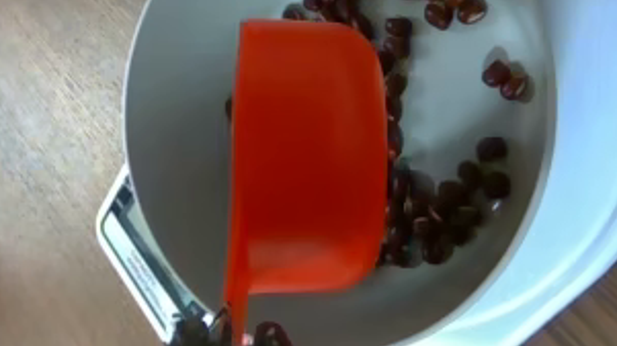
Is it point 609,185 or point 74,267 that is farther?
point 74,267

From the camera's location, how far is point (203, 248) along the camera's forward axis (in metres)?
0.194

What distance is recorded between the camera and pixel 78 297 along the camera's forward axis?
335 mm

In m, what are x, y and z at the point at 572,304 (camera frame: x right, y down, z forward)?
(0.080, 0.039, 0.216)

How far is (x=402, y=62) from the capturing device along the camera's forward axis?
19.4cm

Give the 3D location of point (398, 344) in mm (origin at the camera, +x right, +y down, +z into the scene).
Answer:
(19, 37, 153)

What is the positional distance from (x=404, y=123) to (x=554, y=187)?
0.043 m

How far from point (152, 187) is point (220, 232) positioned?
0.080 feet

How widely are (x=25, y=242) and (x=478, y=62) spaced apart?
0.275 m

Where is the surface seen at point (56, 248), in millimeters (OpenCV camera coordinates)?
(-133, 40, 343)

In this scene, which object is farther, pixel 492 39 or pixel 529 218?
pixel 492 39

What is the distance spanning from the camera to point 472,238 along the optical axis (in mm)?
183

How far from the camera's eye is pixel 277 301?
0.185 meters

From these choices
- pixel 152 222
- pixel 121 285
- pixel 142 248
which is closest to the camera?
pixel 152 222

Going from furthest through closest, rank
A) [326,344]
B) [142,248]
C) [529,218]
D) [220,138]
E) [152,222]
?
[142,248], [220,138], [152,222], [326,344], [529,218]

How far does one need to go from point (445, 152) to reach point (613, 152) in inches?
1.61

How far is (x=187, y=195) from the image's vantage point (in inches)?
7.91

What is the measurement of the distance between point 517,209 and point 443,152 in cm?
2.6

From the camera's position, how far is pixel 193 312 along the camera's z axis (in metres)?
0.270

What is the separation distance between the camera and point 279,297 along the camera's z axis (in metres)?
0.186

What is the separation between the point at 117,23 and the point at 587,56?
22.0 centimetres

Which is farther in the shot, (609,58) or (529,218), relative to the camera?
(609,58)

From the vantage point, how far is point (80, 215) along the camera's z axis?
33.2 centimetres
